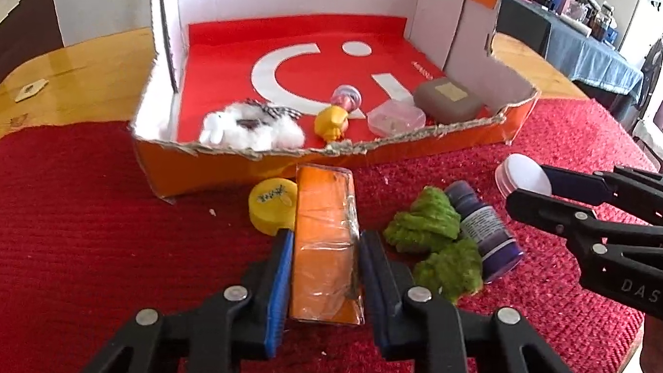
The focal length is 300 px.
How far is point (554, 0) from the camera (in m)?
0.994
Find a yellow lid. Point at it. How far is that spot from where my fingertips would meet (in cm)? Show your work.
Where the fingertips would meet: at (326, 240), depth ≈ 13.1 cm
Yellow lid: at (271, 204), depth ≈ 14.6 cm
Forward = object depth − fingertip depth = 14.6 − 13.1 = 1.5 cm
Right of the fingertips ≈ -2.7 cm
Down from the fingertips ≈ -1.4 cm
Total distance = √(forward² + right² + down²) = √(1.5² + (-2.7)² + (-1.4)²) = 3.4 cm
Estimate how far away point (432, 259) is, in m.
0.126
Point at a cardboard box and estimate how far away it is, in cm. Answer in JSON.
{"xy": [454, 18], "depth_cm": 26.7}
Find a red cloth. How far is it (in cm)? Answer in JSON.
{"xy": [82, 253], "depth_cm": 11.8}
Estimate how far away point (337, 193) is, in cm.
13.4
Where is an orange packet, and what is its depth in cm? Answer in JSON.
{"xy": [325, 244], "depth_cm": 11.7}
